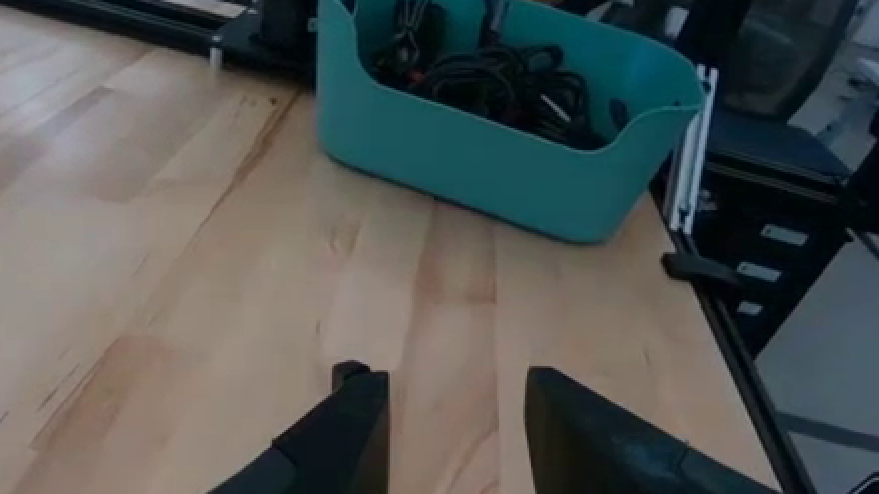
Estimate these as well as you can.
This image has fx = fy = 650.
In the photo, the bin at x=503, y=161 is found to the right of the gripper.
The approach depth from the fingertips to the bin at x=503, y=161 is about 14.5 in.
